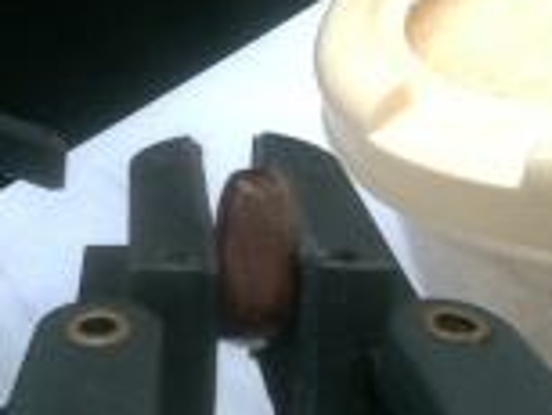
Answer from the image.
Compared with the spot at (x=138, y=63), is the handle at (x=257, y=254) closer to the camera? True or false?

True.

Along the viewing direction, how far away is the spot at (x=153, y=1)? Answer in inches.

49.3 in.

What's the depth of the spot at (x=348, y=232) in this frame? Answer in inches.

3.4 in.

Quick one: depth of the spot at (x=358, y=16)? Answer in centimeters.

23.0 cm.

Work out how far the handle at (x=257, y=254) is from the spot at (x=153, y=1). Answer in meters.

1.229 m.

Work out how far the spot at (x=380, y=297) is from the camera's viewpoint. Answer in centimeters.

8.1 cm.

